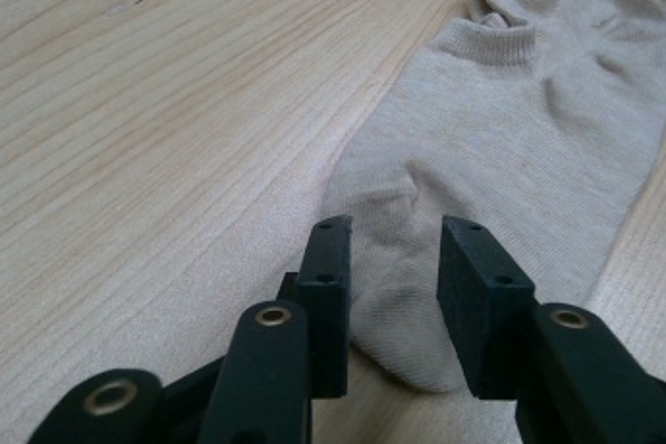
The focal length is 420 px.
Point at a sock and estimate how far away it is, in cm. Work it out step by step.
Position in the image: (506, 139)
Edges: (375, 112), (616, 233)
Size in the image = sqrt((616 - 375)^2 + (233 - 112)^2) = 270 px
True size ≈ 8.4 cm
Depth = focal length * true size / size in the image = 420 * 8.4 / 270 = 13.1 cm
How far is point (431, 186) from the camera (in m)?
0.112
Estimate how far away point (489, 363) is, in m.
0.074
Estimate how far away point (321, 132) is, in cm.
13.8
